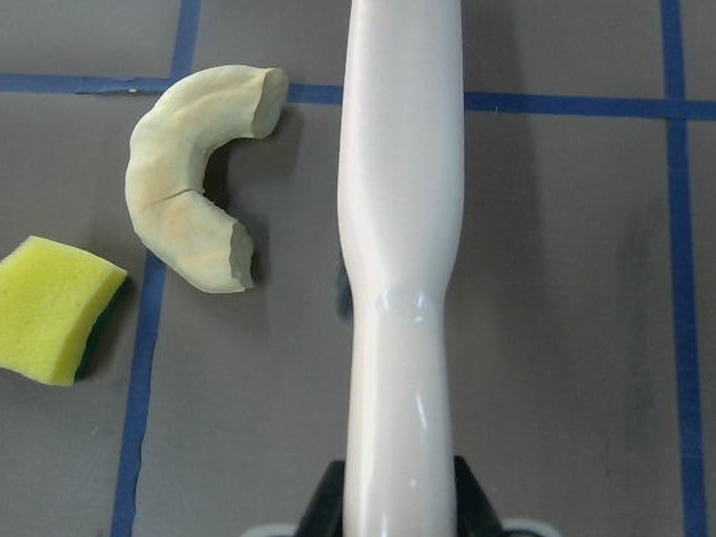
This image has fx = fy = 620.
From the camera, how far is the surface at (483, 109)? Report lengths in cm.
30.0
Need depth of the surface at (112, 116) from the camera. Report lengths in cm.
30.1
I want the one farther from the camera, the surface at (616, 27) or the surface at (364, 244).
surface at (616, 27)
which of the surface at (43, 155) and the surface at (375, 323) does the camera see from farther away
surface at (43, 155)
I'd like the distance from the camera to the surface at (172, 321). Report lengths in cm.
28.1
